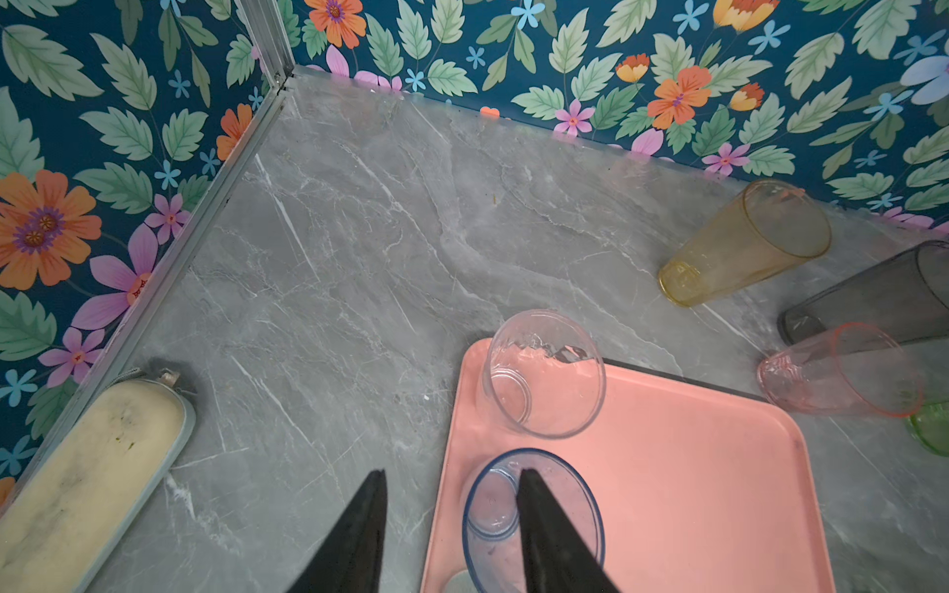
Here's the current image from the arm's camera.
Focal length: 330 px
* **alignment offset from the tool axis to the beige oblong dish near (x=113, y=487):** Left by 27cm, down by 15cm
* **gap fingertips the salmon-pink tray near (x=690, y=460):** 37cm
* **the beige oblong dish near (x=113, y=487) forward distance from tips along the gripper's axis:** 11cm
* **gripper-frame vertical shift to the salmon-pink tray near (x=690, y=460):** Down by 21cm
